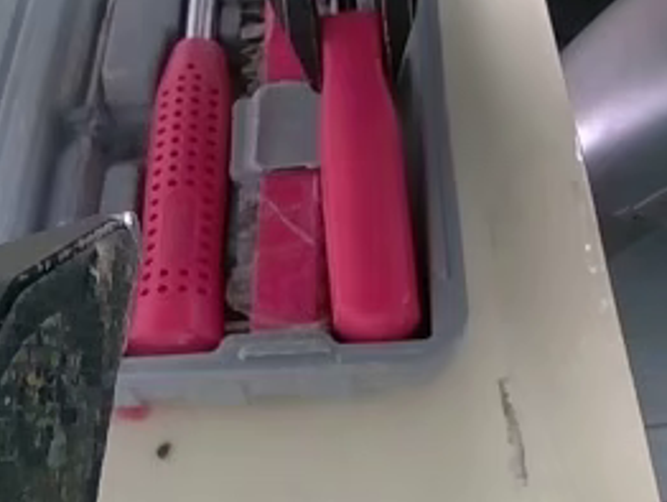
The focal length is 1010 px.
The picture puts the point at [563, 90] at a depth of 29.5cm.
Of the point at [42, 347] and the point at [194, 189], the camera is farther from the point at [194, 189].
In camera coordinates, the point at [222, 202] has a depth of 26.2cm.
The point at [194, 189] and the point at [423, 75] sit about 7.2cm from each other.
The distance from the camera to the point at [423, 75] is 27.7cm.
